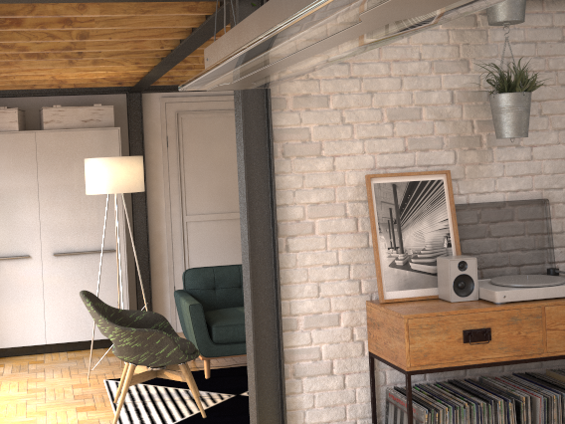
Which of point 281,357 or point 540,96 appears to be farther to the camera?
point 540,96

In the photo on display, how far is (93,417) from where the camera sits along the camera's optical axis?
5794mm

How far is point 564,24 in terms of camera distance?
4.34m

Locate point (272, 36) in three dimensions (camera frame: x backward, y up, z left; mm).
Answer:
(-1475, 296, 18)

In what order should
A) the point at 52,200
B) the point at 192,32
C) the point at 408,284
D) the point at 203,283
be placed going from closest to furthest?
the point at 408,284 < the point at 192,32 < the point at 203,283 < the point at 52,200

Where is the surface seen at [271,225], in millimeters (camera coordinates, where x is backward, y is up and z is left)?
(-3942, -59, 52)

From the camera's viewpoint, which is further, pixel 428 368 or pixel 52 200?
pixel 52 200

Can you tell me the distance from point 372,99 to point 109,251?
171 inches

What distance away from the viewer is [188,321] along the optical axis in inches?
267

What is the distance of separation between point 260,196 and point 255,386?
2.73 ft

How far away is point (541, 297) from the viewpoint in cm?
389

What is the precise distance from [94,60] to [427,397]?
3.65m

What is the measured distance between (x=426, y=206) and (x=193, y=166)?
480 cm

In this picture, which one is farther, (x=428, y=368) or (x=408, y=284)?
(x=408, y=284)

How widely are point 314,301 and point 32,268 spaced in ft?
14.3

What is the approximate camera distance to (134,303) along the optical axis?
28.1 feet

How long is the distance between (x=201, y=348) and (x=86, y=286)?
1.69m

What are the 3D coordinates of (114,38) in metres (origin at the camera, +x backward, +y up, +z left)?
(-5.05, 1.01, 0.98)

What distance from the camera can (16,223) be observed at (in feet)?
25.1

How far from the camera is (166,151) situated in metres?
8.55

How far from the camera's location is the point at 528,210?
14.2 ft

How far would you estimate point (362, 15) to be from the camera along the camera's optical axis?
130 centimetres

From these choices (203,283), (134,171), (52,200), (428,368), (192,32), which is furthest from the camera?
(52,200)
